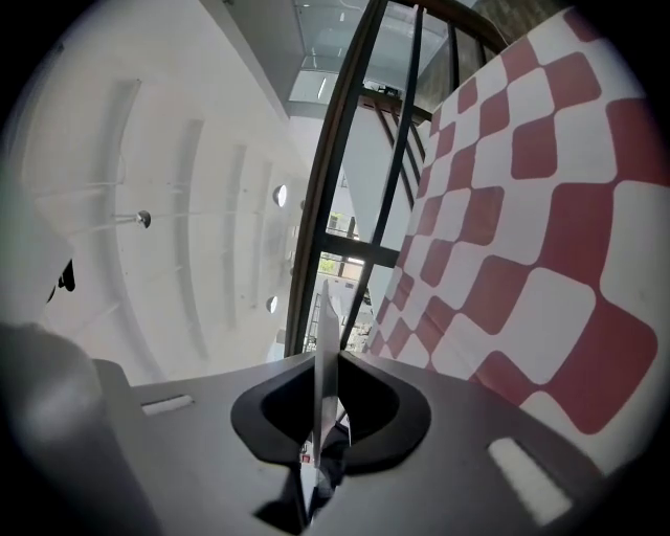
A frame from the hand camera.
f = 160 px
Say the depth of the point at <484, 278>.
Answer: It's roughly 170 millimetres from the lens.
What's the as-the-crow-flies distance from the point at <412, 357> to the point at <484, 278>?
Answer: It's about 198 millimetres.
Can you tell how far the point at <412, 357> is from the camera?
Answer: Close to 274 millimetres.
the depth at the point at <302, 339>?
Answer: 567 millimetres from the camera.
Checking: how far is the point at <302, 339> from the point at <387, 253>?
Answer: It's about 438 millimetres.
Compute the depth of the point at <387, 253> in camera coordinates.
Answer: Somewhere near 472 millimetres.
